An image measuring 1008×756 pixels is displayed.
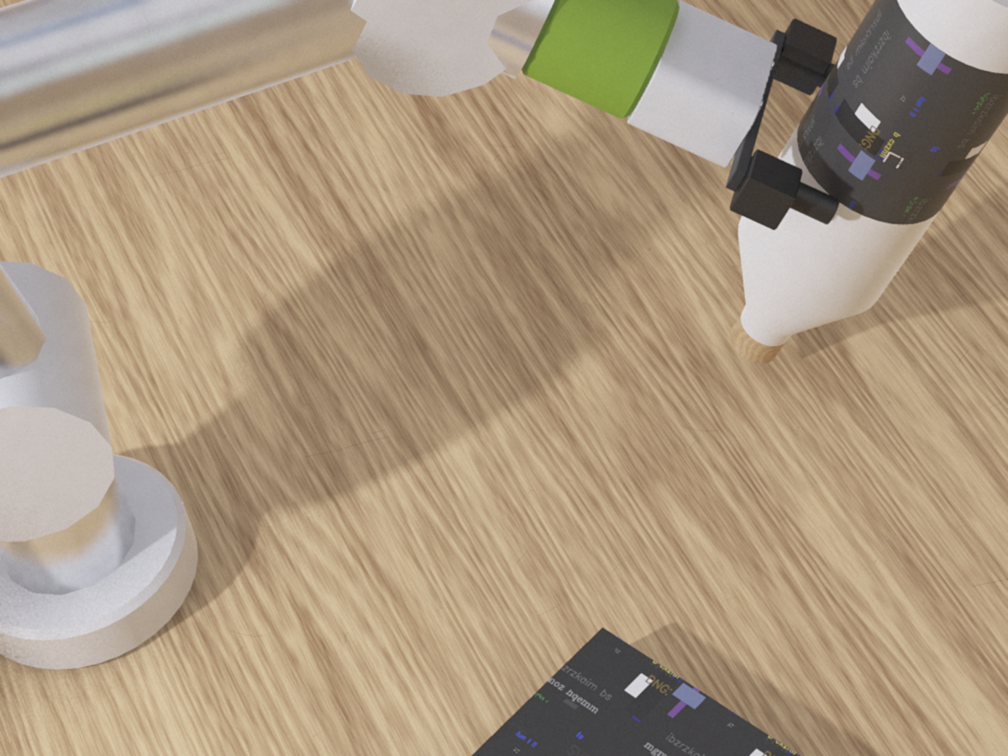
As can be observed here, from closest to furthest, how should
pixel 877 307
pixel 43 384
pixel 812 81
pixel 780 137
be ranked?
pixel 43 384, pixel 812 81, pixel 877 307, pixel 780 137

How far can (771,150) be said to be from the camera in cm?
171.1

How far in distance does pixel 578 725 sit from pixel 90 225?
53.9 cm

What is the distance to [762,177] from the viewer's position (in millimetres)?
1413

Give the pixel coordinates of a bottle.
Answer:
(875, 163)

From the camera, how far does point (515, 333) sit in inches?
64.68

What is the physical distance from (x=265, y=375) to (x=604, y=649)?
319 millimetres

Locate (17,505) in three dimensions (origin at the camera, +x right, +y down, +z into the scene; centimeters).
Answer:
(-25.2, 6.6, 143.7)

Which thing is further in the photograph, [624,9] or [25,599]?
[25,599]

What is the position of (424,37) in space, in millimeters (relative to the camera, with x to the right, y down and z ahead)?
(-41, -174, 1417)

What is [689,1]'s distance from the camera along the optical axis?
5.964 ft

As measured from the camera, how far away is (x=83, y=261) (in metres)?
1.747

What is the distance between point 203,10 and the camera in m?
1.358

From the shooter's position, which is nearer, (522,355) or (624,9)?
(624,9)

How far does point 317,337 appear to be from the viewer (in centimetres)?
166.8

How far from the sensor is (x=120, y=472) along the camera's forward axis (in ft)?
5.160

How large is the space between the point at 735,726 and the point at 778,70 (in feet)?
1.176

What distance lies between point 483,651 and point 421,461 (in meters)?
0.144
